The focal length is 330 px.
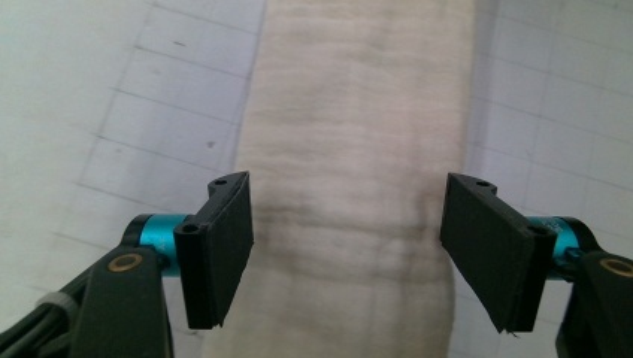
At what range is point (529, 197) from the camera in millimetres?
129

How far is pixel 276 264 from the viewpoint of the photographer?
9.4cm

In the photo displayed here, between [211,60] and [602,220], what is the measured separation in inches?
6.71

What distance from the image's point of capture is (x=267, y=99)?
0.400 feet

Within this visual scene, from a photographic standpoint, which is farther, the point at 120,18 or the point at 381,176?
the point at 120,18

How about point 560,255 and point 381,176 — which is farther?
point 381,176

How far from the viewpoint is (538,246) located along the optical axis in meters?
0.06

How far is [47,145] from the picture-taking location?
12.4 centimetres

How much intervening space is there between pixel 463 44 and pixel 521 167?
55 millimetres

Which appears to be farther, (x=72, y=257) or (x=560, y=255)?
(x=72, y=257)

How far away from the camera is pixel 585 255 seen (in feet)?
0.21

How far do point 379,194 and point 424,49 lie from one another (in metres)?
0.07

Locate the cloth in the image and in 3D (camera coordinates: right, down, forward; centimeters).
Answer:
[359, 149], at (1.3, -0.9, 9.6)

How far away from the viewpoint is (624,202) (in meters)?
0.13

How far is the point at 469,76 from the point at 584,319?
0.300ft

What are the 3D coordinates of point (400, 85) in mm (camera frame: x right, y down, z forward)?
(31, -35, 120)

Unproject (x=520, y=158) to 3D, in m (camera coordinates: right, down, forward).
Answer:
(0.083, -0.008, 0.131)

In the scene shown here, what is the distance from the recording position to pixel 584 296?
0.06m
